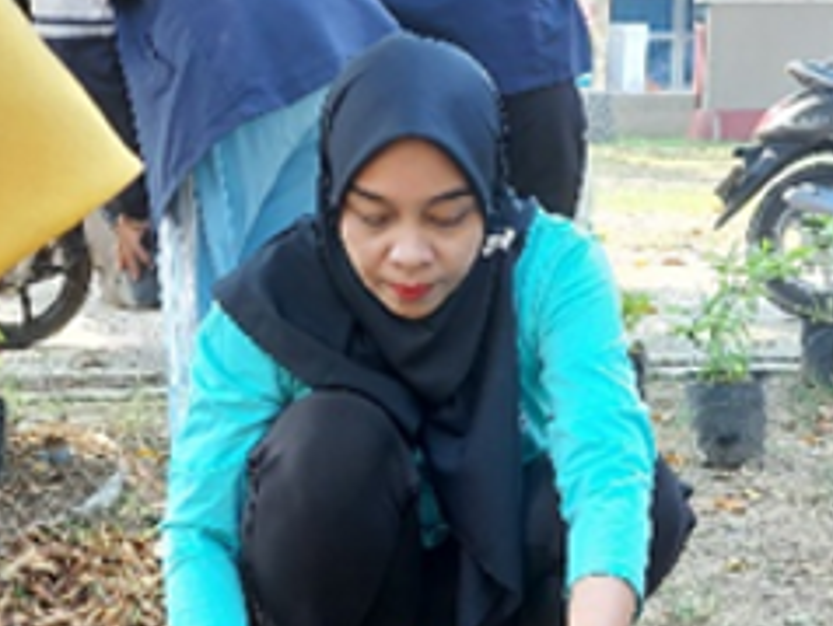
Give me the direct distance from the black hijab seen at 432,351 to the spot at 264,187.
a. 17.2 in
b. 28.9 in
b. 28.9 in
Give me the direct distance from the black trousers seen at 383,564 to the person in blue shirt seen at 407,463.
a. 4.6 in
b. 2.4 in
a. 4.6 in
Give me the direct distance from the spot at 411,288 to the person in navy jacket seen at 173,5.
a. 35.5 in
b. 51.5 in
a. 35.5 in
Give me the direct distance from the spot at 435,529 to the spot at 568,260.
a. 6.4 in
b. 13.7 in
b. 13.7 in
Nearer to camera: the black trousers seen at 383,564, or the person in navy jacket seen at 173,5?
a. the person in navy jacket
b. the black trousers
b. the black trousers
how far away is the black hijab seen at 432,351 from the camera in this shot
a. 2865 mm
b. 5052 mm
a. 2865 mm
